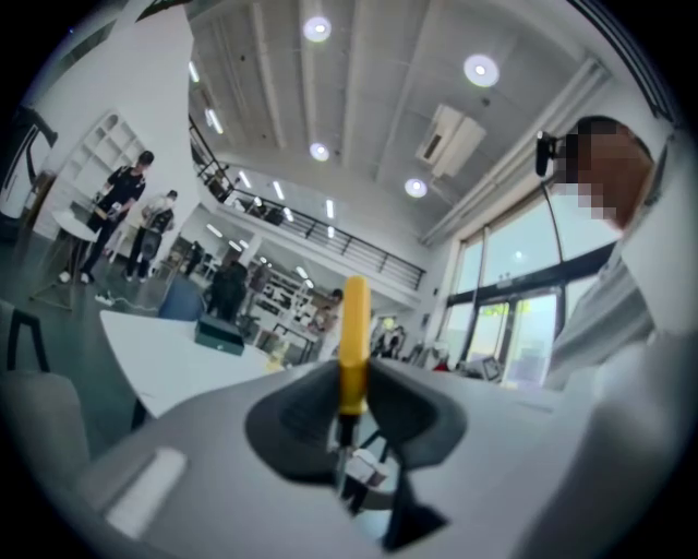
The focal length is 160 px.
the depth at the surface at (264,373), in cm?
It's about 64.6 centimeters away.
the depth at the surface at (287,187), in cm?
It's about 655.2 centimeters away.
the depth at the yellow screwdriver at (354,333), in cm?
It's about 11.2 centimeters away.
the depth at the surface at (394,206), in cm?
It's about 529.7 centimeters away.
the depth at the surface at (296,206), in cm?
It's about 753.3 centimeters away.
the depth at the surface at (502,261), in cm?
It's about 234.6 centimeters away.
